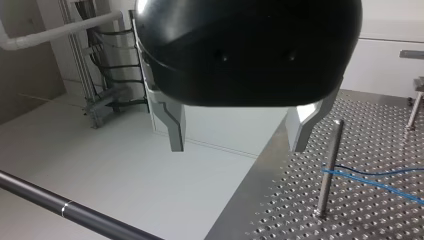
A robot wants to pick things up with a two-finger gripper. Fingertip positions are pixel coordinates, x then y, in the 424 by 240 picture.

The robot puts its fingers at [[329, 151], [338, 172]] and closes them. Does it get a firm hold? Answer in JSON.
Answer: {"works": false, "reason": "misses"}

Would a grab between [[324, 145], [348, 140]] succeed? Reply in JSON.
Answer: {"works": true}

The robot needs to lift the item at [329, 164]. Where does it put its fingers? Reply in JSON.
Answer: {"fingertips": [[325, 142], [345, 142]]}

